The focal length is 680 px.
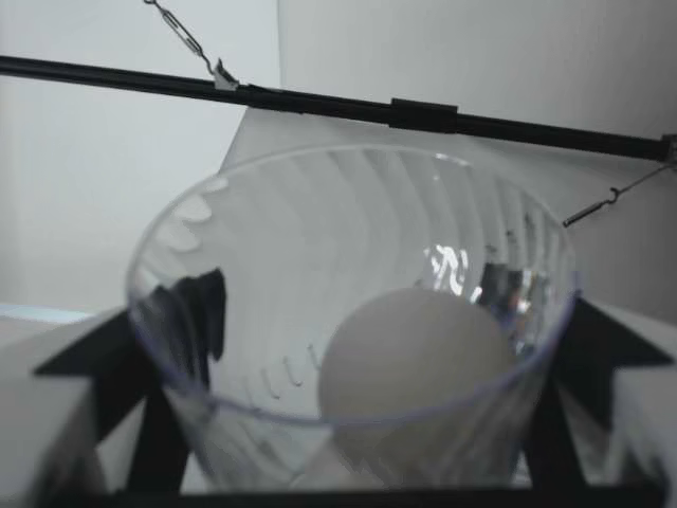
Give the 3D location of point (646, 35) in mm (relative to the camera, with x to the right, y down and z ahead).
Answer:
(352, -264, 824)

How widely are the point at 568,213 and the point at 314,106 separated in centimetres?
33.5

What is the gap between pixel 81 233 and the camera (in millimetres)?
1144

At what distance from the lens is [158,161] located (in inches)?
42.13

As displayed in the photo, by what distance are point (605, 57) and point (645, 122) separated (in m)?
0.101

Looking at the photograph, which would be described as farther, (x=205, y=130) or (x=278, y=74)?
(x=205, y=130)

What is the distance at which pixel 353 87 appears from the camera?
0.841 metres

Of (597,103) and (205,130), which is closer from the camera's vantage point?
(597,103)

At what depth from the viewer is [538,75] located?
0.838 metres

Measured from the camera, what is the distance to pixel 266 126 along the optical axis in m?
0.824

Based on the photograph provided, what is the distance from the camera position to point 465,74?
2.744 feet

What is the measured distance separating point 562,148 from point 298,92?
340mm

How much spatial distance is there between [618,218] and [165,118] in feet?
2.184

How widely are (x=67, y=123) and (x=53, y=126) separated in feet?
0.080

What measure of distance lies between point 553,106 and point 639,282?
243 millimetres

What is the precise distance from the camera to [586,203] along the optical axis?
2.674 ft

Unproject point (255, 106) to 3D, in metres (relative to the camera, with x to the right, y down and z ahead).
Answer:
(-0.129, -0.179, 0.836)

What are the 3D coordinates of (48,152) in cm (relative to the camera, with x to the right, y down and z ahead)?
(-49.7, -15.6, 107.6)

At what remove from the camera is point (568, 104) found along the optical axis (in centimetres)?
85.1

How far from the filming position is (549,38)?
823 mm

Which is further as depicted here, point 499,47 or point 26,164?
point 26,164
